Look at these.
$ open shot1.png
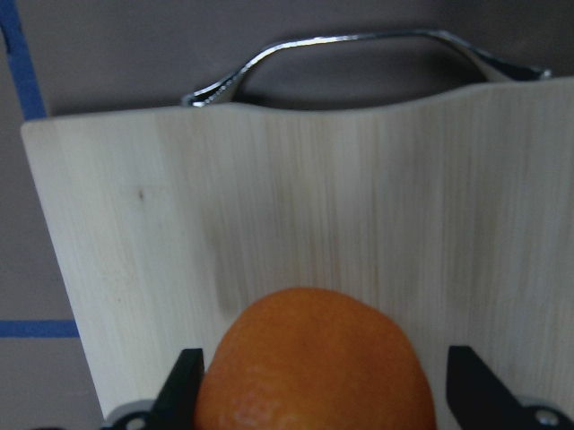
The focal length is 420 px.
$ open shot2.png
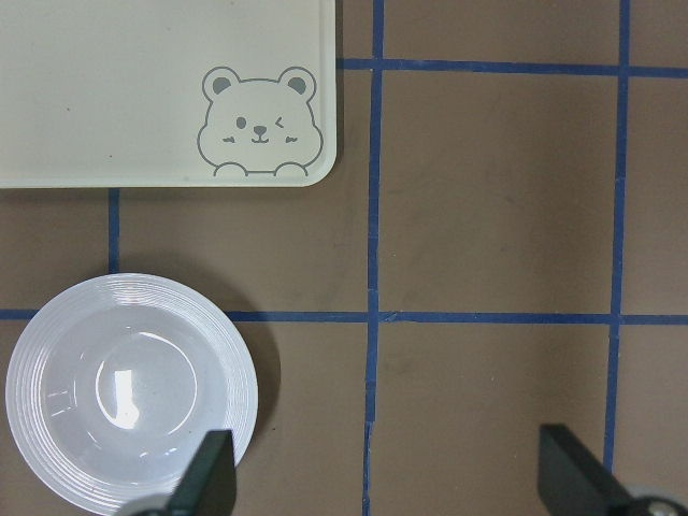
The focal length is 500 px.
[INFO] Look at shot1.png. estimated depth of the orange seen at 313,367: 11.9 centimetres
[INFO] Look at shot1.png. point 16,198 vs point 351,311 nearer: Point 351,311
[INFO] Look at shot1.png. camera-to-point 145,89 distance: 15.2 centimetres
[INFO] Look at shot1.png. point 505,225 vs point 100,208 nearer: Point 505,225
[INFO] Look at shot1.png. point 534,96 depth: 12.8 centimetres
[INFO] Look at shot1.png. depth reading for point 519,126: 13.1 centimetres
